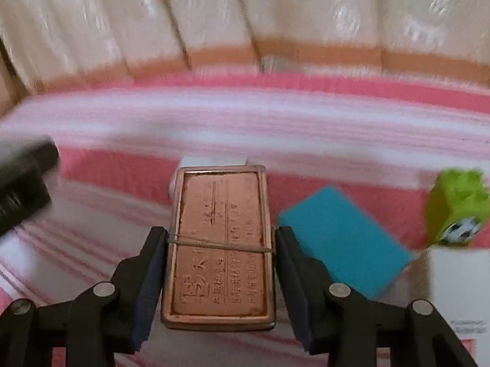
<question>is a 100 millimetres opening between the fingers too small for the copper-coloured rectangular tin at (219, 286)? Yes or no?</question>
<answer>no</answer>
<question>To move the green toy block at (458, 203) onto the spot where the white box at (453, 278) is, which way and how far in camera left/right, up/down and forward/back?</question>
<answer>15 millimetres to the left; 33 millimetres down; 18 millimetres back</answer>
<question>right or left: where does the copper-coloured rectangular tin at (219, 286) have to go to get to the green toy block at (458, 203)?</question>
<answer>right</answer>
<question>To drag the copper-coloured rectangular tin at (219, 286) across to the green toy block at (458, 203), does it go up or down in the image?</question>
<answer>up</answer>
